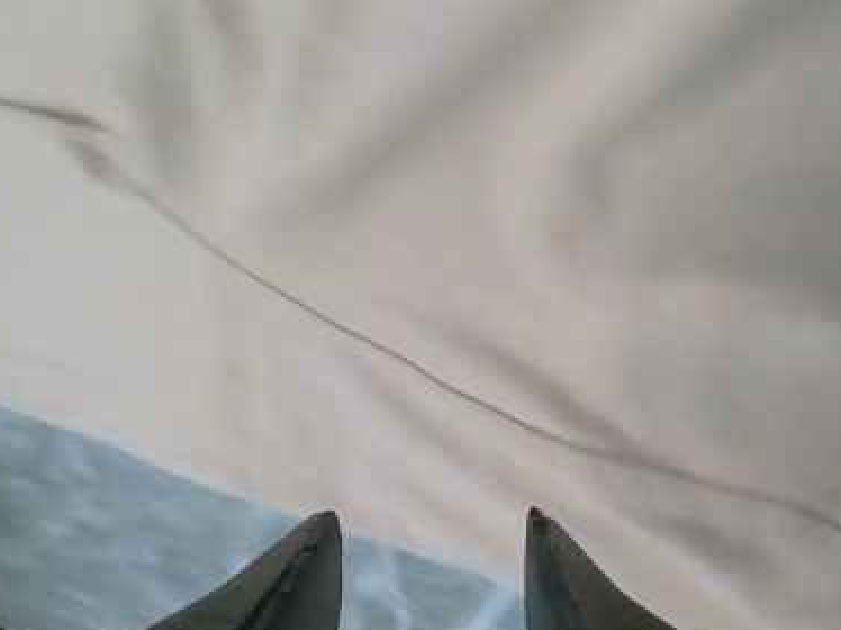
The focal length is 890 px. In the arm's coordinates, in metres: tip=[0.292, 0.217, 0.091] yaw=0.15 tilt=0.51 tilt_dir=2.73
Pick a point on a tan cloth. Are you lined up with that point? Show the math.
Tan cloth: pixel (675, 221)
Spot straight below the gripper: (583, 333)
Offset right in the picture ≈ 0.018 m
Offset up in the picture ≈ 0.031 m
Picture right, in the arm's axes = (cos(yaw), sin(yaw)) = (cos(0.15), sin(0.15)) = (0.989, 0.149)
Picture up, in the arm's axes = (-sin(yaw), cos(yaw)) = (-0.149, 0.989)
Move = offset right × picture right + offset up × picture up = 0.018 × (0.989, 0.149) + 0.031 × (-0.149, 0.989) = (0.013, 0.033) m
Goal = tip + move = (0.292, 0.217) + (0.013, 0.033) = (0.305, 0.250) m
Distance to move = √(0.013² + 0.033²) = 0.035 m
Lined up (within 0.02 m)? 0.035 ≥ 0.02, so no
